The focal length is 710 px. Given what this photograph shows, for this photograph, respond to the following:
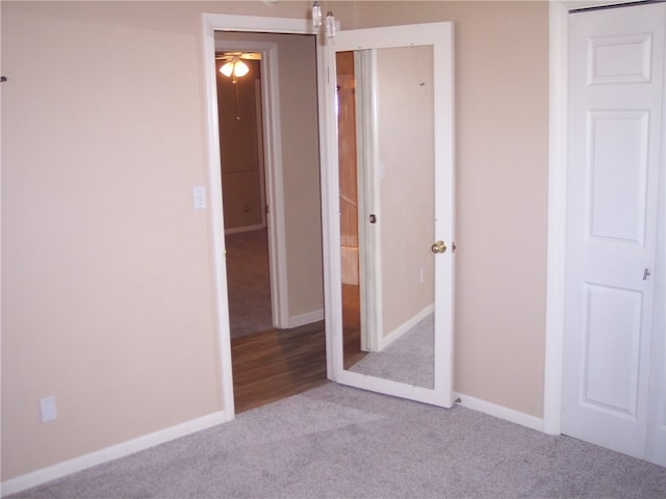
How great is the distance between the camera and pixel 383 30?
3.57 metres

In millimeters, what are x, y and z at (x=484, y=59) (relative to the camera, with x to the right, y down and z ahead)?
(728, -913, 3389)

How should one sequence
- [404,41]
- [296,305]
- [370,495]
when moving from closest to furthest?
1. [370,495]
2. [404,41]
3. [296,305]

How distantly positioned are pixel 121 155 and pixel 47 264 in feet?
1.88

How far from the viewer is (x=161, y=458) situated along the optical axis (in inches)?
129

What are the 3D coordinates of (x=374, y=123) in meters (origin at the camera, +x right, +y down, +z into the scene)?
(0.22, -0.67, 3.75)

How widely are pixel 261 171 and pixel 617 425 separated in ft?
22.3

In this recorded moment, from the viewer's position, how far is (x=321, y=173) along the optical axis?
3.93 m

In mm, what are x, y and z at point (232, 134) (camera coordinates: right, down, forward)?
(-1289, -1476, 9055)

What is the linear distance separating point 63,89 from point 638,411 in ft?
9.43

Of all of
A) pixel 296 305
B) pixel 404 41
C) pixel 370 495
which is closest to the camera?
pixel 370 495

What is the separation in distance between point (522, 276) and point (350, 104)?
1.28 m

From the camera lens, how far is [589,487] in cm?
295

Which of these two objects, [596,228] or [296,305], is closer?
[596,228]

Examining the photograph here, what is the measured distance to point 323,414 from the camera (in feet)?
12.1

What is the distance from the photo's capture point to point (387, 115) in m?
3.71

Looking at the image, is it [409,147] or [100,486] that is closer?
[100,486]

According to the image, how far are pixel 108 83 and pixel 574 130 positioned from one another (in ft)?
6.80

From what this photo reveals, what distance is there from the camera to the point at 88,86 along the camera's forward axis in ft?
9.92

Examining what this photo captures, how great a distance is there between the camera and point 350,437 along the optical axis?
3.44 m

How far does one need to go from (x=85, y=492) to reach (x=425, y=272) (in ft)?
6.35

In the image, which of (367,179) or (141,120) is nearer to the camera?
(141,120)

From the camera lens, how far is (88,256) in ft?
10.2
